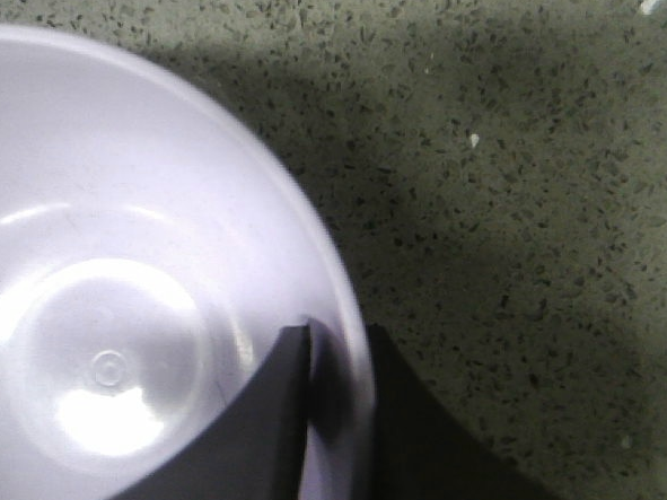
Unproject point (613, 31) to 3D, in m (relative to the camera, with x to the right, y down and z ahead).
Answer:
(0.078, -0.061, 0.156)

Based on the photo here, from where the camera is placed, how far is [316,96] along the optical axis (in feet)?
0.520

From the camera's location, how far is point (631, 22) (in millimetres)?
156

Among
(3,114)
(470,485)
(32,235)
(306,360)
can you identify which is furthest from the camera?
(32,235)

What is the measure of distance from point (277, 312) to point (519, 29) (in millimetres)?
104

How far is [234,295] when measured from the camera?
142 millimetres

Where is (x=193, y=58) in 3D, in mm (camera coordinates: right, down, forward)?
(-40, -55, 160)

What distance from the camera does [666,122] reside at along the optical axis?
0.154m

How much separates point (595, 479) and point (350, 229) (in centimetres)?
9.2

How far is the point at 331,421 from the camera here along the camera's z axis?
0.106m

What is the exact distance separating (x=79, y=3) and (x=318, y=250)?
11.9 cm

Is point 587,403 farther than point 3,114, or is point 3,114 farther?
point 587,403

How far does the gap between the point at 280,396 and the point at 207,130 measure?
0.174 feet

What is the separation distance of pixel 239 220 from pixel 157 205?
0.027 metres

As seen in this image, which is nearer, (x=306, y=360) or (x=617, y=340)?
(x=306, y=360)

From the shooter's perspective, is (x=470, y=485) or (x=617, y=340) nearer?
(x=470, y=485)

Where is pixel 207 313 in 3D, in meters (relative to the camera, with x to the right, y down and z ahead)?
(-0.033, 0.017, 0.148)

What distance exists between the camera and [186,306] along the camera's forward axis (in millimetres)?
149

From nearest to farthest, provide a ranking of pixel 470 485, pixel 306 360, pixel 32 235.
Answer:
1. pixel 470 485
2. pixel 306 360
3. pixel 32 235

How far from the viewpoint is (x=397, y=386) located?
9.2 centimetres

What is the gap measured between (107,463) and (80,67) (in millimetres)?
101

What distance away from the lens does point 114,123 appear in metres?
0.121

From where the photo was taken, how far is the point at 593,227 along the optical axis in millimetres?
154
